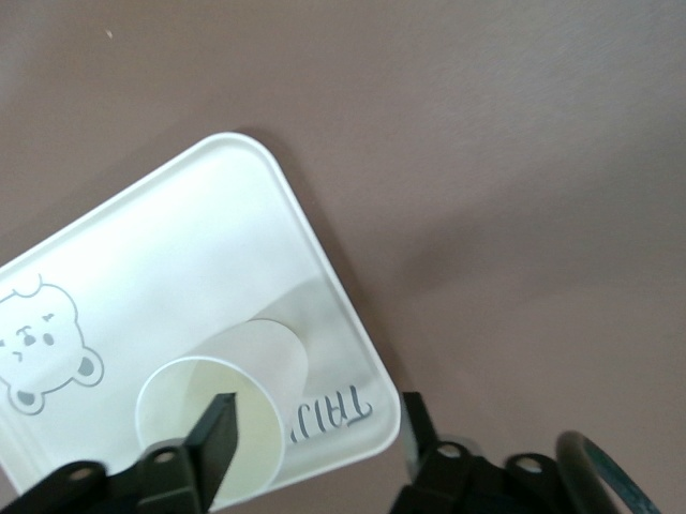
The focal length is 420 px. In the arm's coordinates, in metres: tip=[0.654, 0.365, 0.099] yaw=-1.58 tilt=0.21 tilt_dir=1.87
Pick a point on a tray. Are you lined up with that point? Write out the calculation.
Tray: at (204, 248)
Where the gripper would land: (356, 328)
Error right in the picture: about -0.097 m
Error up in the picture: about 0.049 m
Picture right, in the arm's axes = (cos(yaw), sin(yaw)) = (cos(-1.58), sin(-1.58)) = (-0.009, -1.000)
Picture up, in the arm's axes = (-sin(yaw), cos(yaw)) = (1.000, -0.009)
Move = error right * picture right + error up * picture up = -0.097 * (-0.009, -1.000) + 0.049 * (1.000, -0.009) = (0.050, 0.097) m
Goal = tip + move = (0.654, 0.365) + (0.050, 0.097) = (0.704, 0.462) m
Distance to move = sqrt(0.050^2 + 0.097^2) = 0.109 m
Lined up (within 0.02 m)? 0.109 >= 0.02, so no
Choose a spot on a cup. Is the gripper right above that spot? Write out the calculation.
Cup: at (255, 361)
Where the gripper would land: (356, 328)
Error right in the picture: about -0.038 m
Error up in the picture: about 0.006 m, after correcting for the viewing angle (in raw pixels, the point is below the landing spot)
Picture right, in the arm's axes = (cos(yaw), sin(yaw)) = (cos(-1.58), sin(-1.58)) = (-0.009, -1.000)
Picture up, in the arm's axes = (-sin(yaw), cos(yaw)) = (1.000, -0.009)
Move = error right * picture right + error up * picture up = -0.038 * (-0.009, -1.000) + 0.006 * (1.000, -0.009) = (0.006, 0.038) m
Goal = tip + move = (0.654, 0.365) + (0.006, 0.038) = (0.660, 0.403) m
Distance to move = sqrt(0.006^2 + 0.038^2) = 0.038 m
Lined up (within 0.02 m)? 0.038 >= 0.02, so no
